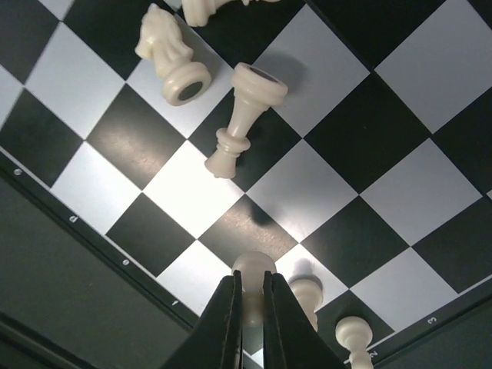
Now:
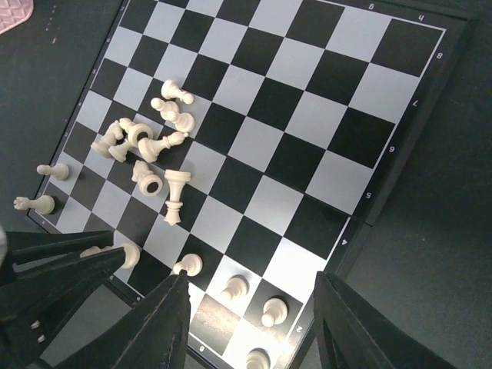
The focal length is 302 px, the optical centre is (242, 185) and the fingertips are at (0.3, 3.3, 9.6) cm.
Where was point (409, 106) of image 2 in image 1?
out of view
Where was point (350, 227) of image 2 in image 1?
out of view
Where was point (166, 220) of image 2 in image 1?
[208, 168]
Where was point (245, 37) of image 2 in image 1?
out of view
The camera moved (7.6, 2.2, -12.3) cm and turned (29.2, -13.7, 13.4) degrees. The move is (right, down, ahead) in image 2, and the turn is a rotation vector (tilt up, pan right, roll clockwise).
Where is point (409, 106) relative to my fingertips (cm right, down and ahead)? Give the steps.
Same point in image 1: out of view, so can't triangulate
Depth ≈ 18.4 cm
Right of the camera ≈ 10.3 cm
Down from the camera ≈ -4.9 cm
Offset = (right, down, depth) − fingertips = (10.3, -4.9, 18.4) − (0.3, 3.3, 9.6) = (10.0, -8.2, 8.8) cm
Between the fingers? no
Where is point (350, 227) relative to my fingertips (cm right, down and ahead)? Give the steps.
Same point in image 1: out of view, so can't triangulate
Depth ≈ 18.8 cm
Right of the camera = (x − centre x) × depth ÷ focal length = (350 − 242) × 18.8 ÷ 302 = 6.7 cm
Down from the camera = (y − centre y) × depth ÷ focal length = (227 − 185) × 18.8 ÷ 302 = 2.6 cm
Offset = (right, down, depth) − fingertips = (6.7, 2.6, 18.8) − (0.3, 3.3, 9.6) = (6.4, -0.7, 9.2) cm
Between the fingers? no
